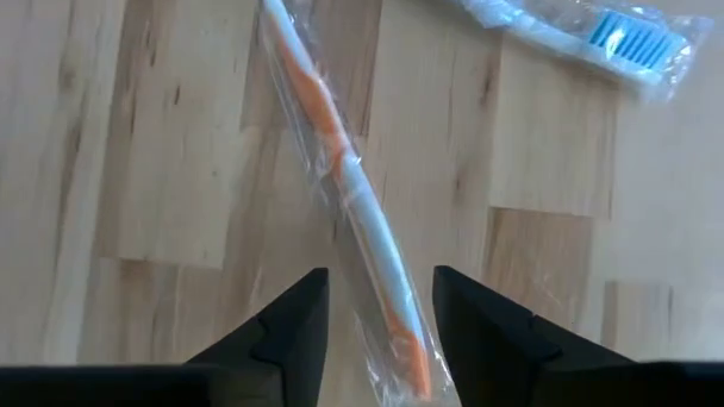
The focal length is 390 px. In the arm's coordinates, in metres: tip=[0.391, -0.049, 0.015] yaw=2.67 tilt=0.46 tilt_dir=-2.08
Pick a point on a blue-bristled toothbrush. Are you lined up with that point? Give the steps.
Blue-bristled toothbrush: at (581, 35)
Where the gripper would land: (380, 274)
Gap right in the picture ≈ 0.068 m
Gap up in the picture ≈ 0.082 m
Picture right, in the arm's axes = (cos(yaw), sin(yaw)) = (cos(2.67), sin(2.67)) = (-0.891, 0.454)
Picture up, in the arm's axes = (-sin(yaw), cos(yaw)) = (-0.454, -0.891)
Move = gap right · picture right + gap up · picture up = 0.068 · (-0.891, 0.454) + 0.082 · (-0.454, -0.891) = (-0.098, -0.042) m
Target = tip + move = (0.391, -0.049) + (-0.098, -0.042) = (0.293, -0.091) m
Length of the move = √((-0.098)² + (-0.042)²) = 0.107 m
Lined up (within 0.02 m)? 0.107 ≥ 0.02, so no
